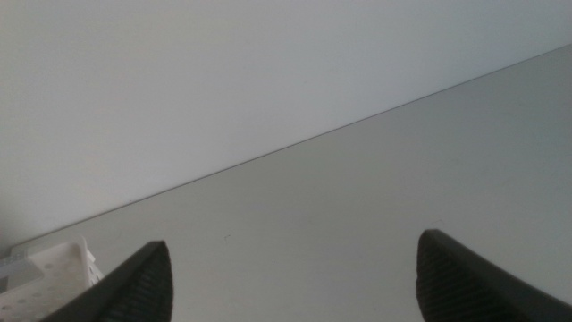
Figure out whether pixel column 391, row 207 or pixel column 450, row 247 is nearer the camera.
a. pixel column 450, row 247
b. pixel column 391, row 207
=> a. pixel column 450, row 247
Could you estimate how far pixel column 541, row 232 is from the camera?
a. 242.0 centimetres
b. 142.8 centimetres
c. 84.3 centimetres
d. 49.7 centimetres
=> d. 49.7 centimetres
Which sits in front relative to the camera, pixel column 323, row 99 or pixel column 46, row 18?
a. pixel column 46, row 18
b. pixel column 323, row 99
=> a. pixel column 46, row 18
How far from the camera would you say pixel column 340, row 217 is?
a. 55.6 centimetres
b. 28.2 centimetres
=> a. 55.6 centimetres
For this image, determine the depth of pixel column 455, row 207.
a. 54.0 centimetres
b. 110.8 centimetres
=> a. 54.0 centimetres
